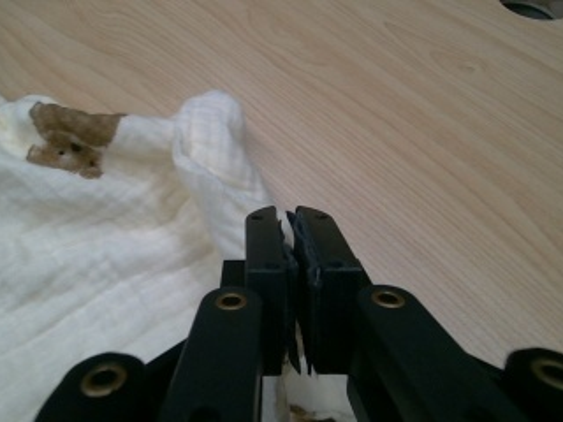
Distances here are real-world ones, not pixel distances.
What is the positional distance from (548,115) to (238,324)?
0.228m

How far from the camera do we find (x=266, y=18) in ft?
0.845

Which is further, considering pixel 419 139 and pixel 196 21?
pixel 196 21

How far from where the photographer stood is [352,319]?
7.3cm

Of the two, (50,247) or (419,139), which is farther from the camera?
(419,139)

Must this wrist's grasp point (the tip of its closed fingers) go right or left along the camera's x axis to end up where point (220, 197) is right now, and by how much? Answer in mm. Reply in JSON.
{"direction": "left", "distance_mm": 24}

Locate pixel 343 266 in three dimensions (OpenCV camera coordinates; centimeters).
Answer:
(1.2, 1.1, 7.5)

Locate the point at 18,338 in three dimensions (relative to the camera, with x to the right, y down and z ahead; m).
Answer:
(-0.096, 0.047, 0.132)

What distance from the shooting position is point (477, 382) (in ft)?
0.171

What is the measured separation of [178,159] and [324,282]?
0.349ft

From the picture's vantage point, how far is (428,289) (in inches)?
6.36

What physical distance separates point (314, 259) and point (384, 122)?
0.151m

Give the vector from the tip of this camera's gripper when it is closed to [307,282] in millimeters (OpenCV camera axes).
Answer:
(5, 8, -35)

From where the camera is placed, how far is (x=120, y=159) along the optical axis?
0.561ft

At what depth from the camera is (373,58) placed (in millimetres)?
238

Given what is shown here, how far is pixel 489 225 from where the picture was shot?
17.9 cm

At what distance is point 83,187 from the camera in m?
0.163

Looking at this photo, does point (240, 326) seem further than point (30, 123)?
No

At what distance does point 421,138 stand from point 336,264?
0.151 meters

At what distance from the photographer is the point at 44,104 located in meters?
0.179

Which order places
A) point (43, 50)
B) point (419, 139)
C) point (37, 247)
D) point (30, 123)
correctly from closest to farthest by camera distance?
1. point (37, 247)
2. point (30, 123)
3. point (419, 139)
4. point (43, 50)

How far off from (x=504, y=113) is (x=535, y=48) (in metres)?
0.068

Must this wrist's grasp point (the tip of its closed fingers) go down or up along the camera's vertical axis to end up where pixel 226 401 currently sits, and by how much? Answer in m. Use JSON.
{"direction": "down", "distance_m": 0.018}

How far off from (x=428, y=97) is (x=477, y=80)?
0.117ft

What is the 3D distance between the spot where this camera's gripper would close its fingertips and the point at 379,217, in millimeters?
79

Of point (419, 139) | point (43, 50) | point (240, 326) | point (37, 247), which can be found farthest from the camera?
point (43, 50)

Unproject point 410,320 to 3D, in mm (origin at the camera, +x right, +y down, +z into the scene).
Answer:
(21, 18, 64)
